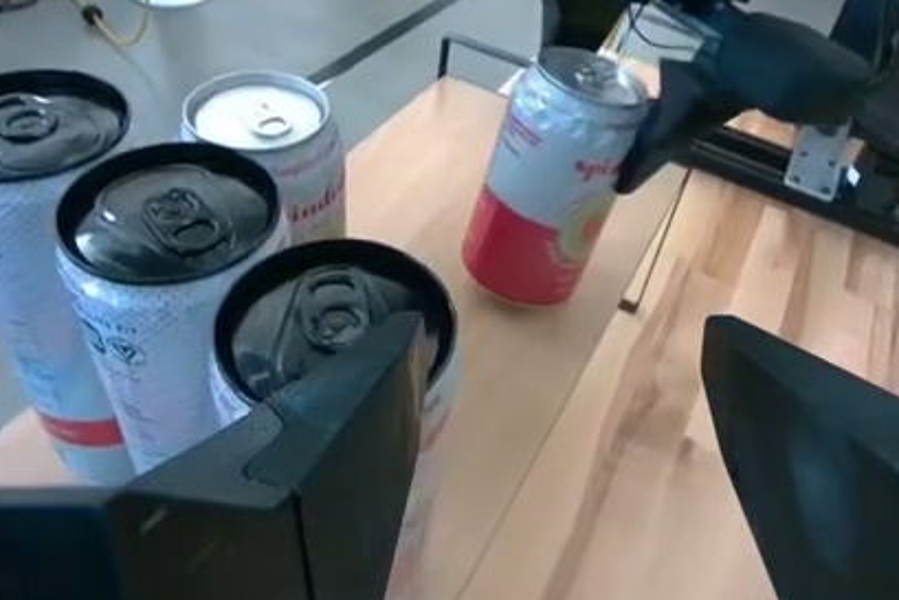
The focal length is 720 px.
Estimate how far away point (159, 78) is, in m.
2.24
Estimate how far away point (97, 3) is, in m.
2.52
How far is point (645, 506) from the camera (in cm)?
46.4
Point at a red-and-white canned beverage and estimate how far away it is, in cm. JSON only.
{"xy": [548, 179], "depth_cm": 31.8}
